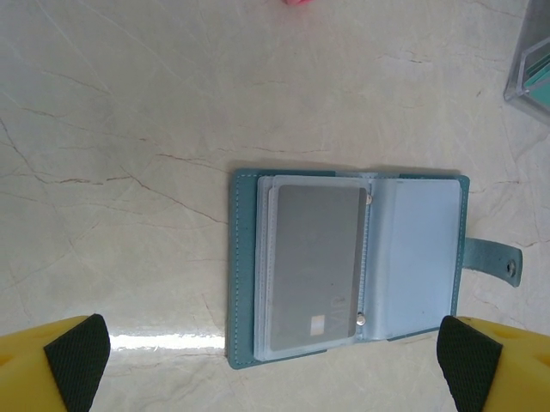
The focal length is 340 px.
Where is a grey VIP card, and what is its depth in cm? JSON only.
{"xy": [320, 229], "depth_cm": 17.7}
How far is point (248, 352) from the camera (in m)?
0.176
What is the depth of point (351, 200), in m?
0.182
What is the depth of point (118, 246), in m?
0.151
